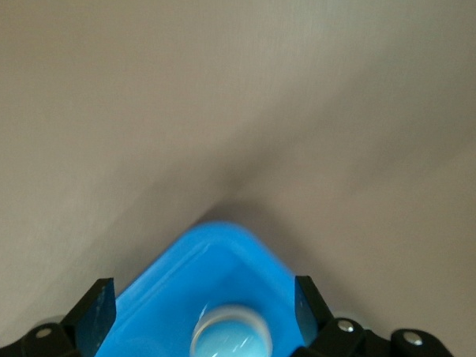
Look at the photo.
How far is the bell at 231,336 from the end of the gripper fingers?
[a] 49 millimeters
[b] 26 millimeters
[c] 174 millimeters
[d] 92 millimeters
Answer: d
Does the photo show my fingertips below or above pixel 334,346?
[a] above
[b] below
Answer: a
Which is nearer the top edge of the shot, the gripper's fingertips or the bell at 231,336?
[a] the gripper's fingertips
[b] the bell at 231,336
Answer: a
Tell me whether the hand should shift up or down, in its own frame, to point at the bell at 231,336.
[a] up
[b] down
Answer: b
